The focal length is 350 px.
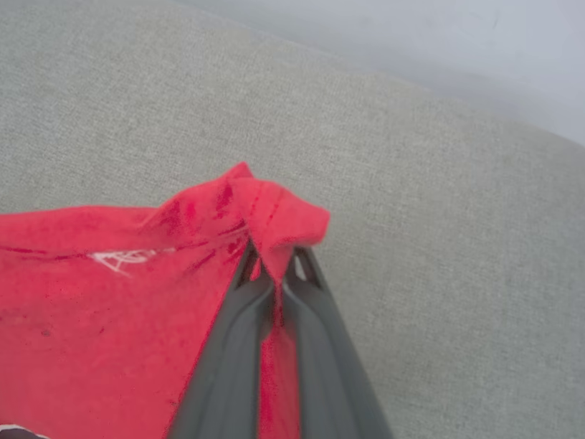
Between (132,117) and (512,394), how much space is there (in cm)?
34.5

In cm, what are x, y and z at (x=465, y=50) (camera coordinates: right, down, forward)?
(22.3, -21.8, 45.5)

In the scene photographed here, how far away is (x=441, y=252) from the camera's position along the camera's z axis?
0.272 metres

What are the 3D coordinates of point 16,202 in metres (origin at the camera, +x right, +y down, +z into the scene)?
(-0.196, -0.012, 0.233)

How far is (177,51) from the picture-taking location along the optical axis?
0.304m

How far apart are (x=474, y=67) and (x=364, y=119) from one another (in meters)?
0.270

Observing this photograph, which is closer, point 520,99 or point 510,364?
point 510,364

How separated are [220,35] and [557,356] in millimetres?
383

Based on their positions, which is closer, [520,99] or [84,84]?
[84,84]

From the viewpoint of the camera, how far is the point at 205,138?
0.893 ft

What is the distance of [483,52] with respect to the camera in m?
0.448

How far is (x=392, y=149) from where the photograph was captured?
298 millimetres

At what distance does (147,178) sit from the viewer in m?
0.253

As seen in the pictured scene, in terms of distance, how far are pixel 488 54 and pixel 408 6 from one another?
0.400ft

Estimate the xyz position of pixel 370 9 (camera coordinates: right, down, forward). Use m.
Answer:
(0.098, -0.266, 0.441)

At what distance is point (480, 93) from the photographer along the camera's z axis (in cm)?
50.6

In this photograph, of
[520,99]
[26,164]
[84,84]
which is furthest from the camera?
[520,99]

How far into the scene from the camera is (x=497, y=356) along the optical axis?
253 millimetres

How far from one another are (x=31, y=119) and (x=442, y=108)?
35.1cm

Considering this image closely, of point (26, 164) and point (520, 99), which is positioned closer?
point (26, 164)

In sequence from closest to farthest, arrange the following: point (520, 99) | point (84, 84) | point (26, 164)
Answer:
1. point (26, 164)
2. point (84, 84)
3. point (520, 99)

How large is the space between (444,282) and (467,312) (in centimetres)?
2.6

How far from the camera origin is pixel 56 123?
25.8 centimetres
